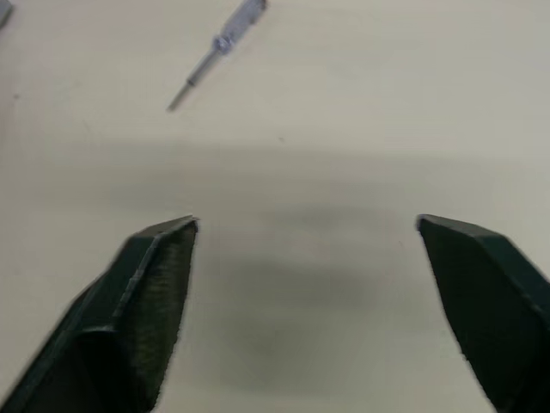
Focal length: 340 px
The spot at pixel (146, 391) or the spot at pixel (210, 87): which one is farther away from the camera? Answer in a sentence. Between the spot at pixel (146, 391) and the spot at pixel (210, 87), the more distant from the lens is the spot at pixel (210, 87).
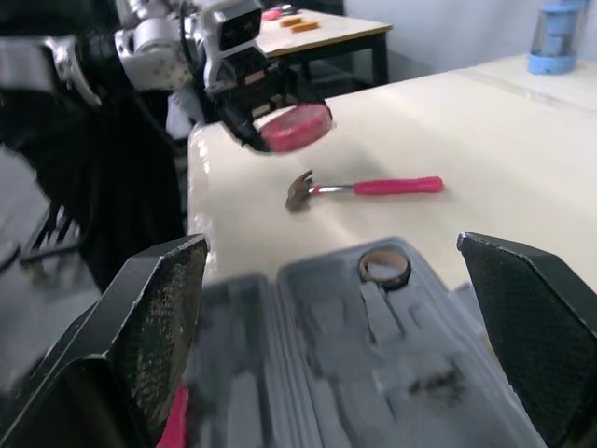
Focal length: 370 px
The spot at pixel (200, 151) or the hammer located at (365, 189): which one is farther away from the camera? Answer in a sentence. Between the spot at pixel (200, 151) and the hammer located at (365, 189), the more distant from the lens is the spot at pixel (200, 151).
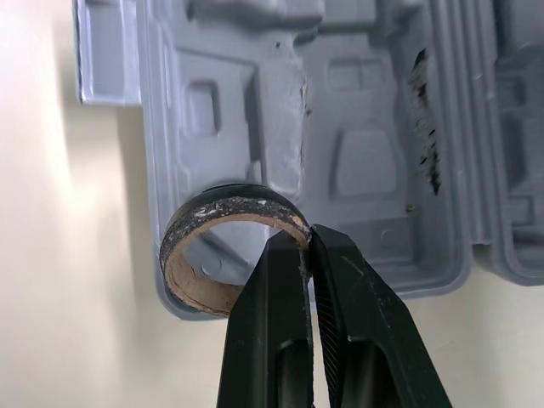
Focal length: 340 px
The spot at pixel (448, 75) or the cardboard core located at (237, 205): which one is farther away from the camera? Answer in a sentence. Between the spot at pixel (448, 75) and the cardboard core located at (237, 205), the more distant from the lens is the spot at pixel (448, 75).
